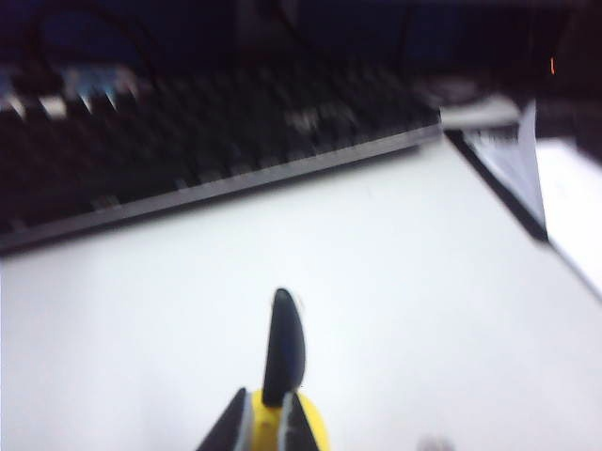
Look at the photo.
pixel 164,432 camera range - 7.6 in.
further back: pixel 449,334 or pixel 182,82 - Pixel 182,82.
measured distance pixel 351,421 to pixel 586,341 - 6.1 in.
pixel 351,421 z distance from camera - 8.1 in.
